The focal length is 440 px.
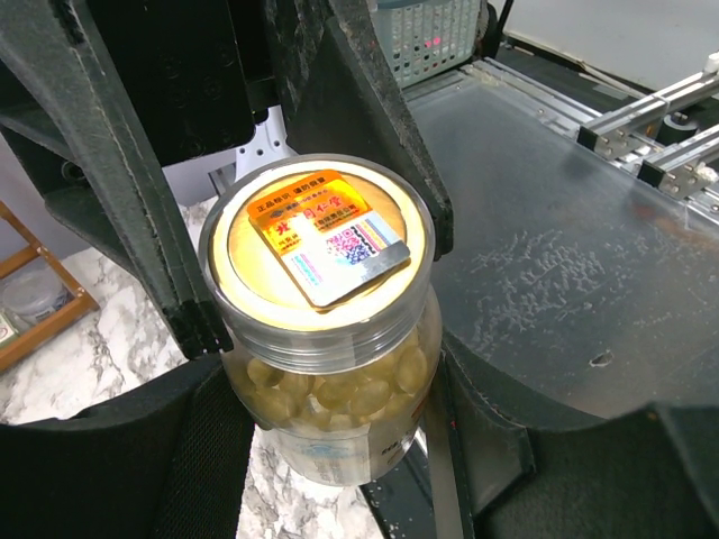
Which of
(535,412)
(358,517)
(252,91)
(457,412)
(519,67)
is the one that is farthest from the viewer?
(519,67)

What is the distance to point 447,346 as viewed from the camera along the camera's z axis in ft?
0.373

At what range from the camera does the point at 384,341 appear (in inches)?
2.88

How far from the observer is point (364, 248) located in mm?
69

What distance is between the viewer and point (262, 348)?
2.75 inches

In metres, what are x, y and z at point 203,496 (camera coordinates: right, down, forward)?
(-0.032, 0.045, 0.088)

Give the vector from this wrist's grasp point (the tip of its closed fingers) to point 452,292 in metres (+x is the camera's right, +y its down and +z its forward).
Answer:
(0.108, 0.001, 0.356)

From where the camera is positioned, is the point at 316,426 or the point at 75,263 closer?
the point at 316,426

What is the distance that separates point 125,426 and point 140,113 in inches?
3.54

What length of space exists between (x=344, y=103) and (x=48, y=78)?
0.166 ft

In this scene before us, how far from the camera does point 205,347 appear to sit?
0.071 m

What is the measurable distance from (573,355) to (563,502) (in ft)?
1.393

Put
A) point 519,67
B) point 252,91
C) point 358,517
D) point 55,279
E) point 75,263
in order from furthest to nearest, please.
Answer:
point 519,67, point 75,263, point 55,279, point 358,517, point 252,91

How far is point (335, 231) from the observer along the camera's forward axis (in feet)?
0.233

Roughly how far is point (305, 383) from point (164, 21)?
0.316 feet

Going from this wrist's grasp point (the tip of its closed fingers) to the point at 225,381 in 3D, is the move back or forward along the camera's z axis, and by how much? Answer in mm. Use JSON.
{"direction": "back", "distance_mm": 48}

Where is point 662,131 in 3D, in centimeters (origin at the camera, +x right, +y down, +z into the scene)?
(46.7, -22.5, 68.2)

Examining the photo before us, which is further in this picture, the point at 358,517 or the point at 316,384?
the point at 358,517

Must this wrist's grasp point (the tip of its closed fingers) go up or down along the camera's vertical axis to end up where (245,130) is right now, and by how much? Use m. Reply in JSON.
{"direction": "up", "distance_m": 0.064}

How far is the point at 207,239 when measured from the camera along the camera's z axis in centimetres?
7.3

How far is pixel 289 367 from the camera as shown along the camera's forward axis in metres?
0.073

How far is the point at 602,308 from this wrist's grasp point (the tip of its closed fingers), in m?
0.409

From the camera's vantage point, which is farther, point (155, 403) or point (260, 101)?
point (260, 101)

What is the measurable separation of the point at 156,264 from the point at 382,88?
0.051 m

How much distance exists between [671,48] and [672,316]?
2.186 metres

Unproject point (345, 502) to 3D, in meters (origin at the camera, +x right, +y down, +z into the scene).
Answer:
(-0.016, 0.193, 0.373)

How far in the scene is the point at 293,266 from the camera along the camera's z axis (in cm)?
6.6
